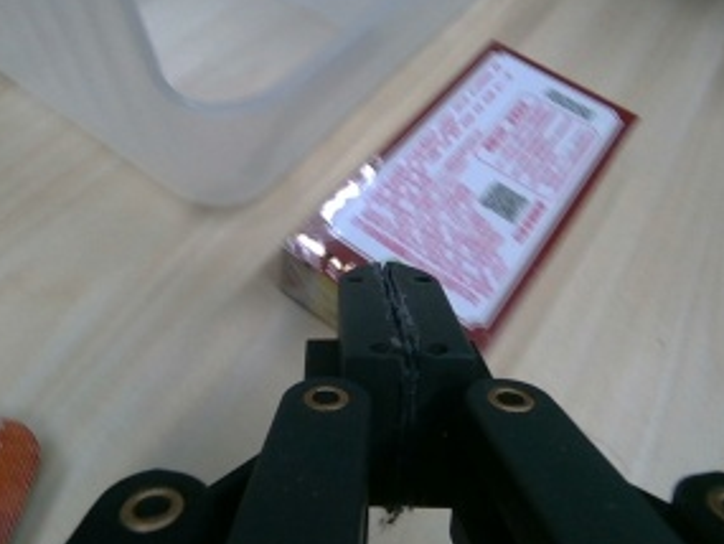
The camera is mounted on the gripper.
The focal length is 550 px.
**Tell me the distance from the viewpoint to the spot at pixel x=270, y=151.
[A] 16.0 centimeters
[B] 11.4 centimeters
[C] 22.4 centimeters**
[A]

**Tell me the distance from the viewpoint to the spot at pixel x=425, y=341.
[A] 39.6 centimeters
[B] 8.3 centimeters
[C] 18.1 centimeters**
[B]

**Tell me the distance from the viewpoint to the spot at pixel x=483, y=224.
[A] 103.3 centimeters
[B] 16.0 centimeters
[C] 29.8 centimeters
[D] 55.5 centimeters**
[B]

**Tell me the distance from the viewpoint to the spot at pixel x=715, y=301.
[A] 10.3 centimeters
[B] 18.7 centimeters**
[B]

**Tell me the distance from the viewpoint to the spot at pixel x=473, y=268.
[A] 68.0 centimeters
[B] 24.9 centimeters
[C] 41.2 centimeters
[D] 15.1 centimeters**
[D]

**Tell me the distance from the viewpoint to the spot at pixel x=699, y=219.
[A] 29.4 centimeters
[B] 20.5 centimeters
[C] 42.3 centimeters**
[B]

